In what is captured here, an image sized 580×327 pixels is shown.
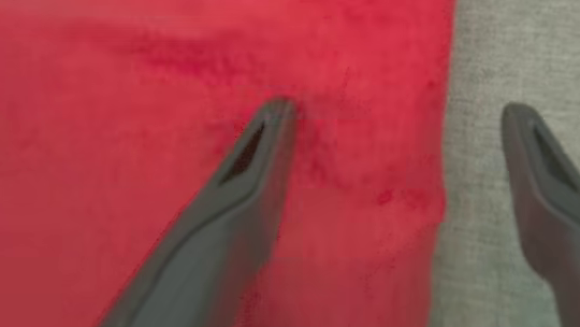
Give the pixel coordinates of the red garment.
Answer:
[42,137]

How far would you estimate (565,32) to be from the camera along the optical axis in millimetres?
118

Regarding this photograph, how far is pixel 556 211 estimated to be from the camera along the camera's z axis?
0.242 feet

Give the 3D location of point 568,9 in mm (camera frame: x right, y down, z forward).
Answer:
(70, -38, 119)

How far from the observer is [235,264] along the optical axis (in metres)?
0.083

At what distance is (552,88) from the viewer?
115 mm

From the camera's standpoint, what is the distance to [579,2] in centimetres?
11.9

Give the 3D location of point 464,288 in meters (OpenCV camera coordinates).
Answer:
(0.037, 0.027, 0.112)

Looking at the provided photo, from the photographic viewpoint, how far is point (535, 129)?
8.8 cm

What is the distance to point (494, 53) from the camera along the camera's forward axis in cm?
12.1

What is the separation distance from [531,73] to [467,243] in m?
0.043

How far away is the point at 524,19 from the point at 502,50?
11 mm

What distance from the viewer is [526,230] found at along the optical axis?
0.082m
